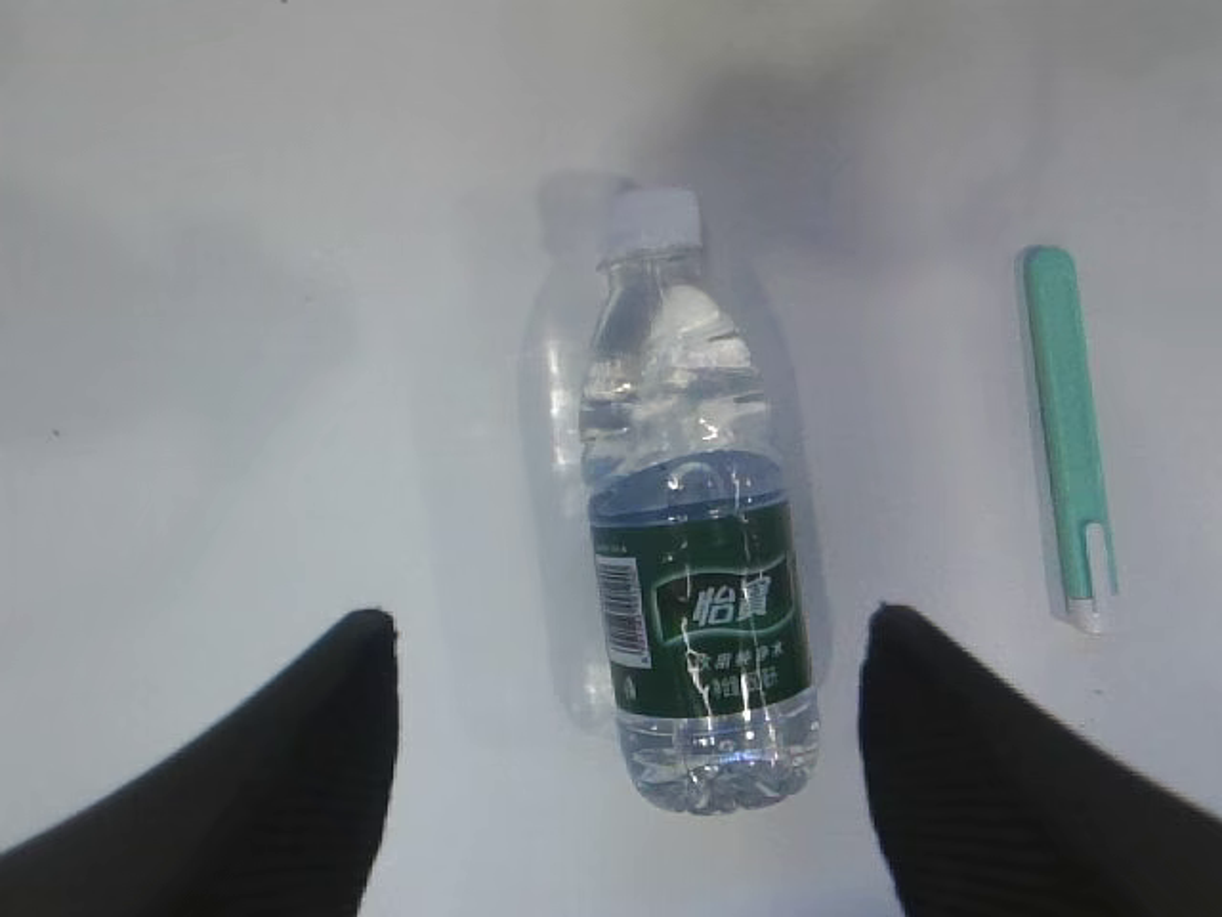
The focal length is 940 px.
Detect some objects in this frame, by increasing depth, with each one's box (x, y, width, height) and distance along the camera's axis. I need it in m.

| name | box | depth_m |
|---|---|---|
| clear plastic water bottle | [580, 189, 239, 625] | 0.256 |
| green pen | [1023, 246, 94, 388] | 0.316 |

